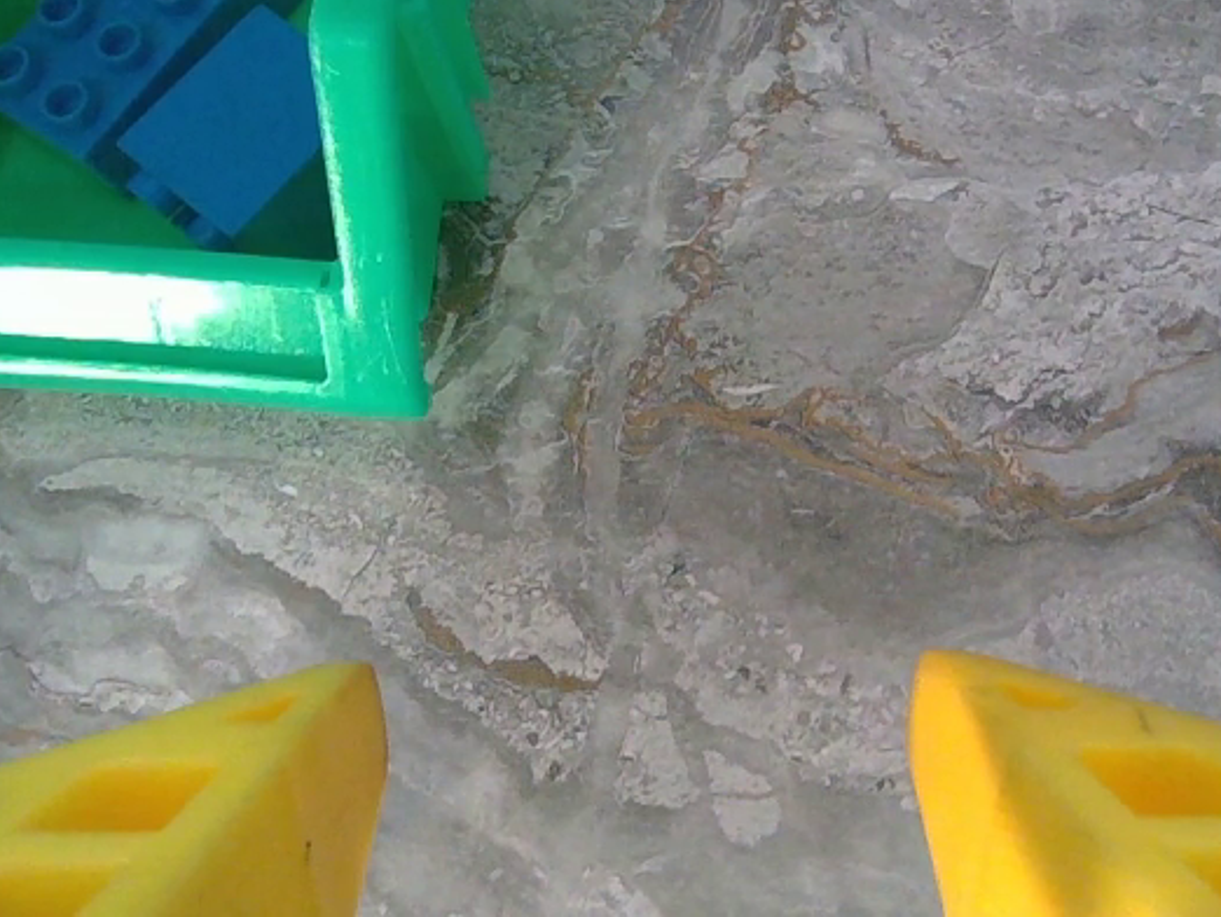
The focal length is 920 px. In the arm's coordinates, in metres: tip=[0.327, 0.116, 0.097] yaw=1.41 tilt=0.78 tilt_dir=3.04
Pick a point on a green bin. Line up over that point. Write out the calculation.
Green bin: pixel (389, 99)
Spot straight below the gripper: (672, 689)
Gap right in the image ≈ -0.034 m
Gap up in the image ≈ 0.079 m
Image right, in the arm's axes = (cos(yaw), sin(yaw)) = (cos(1.41), sin(1.41)) = (0.160, 0.987)
Image up, in the arm's axes = (-sin(yaw), cos(yaw)) = (-0.987, 0.160)
Move = gap right · image right + gap up · image up = -0.034 · (0.160, 0.987) + 0.079 · (-0.987, 0.160) = (-0.083, -0.021) m
New position = tip + move = (0.327, 0.116) + (-0.083, -0.021) = (0.244, 0.095) m
Length of the move = √((-0.083)² + (-0.021)²) = 0.086 m
Lined up to begin with (within 0.02 m)? 0.086 ≥ 0.02, so no
